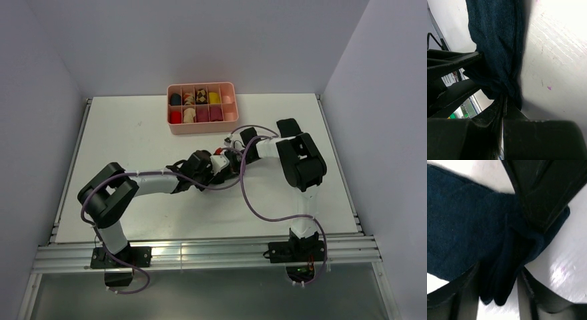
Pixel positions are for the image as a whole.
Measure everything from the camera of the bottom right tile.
Question: How far laterally do the gripper fingers have to travel to be aligned with the dark sock at (x=428, y=226)? I need it in centimetres.
Answer: left: 5.8

Question: Is the dark sock at (x=428, y=226) still farther away than 1 centimeter along the line the tool tip is pointing? Answer yes or no.
Answer: yes

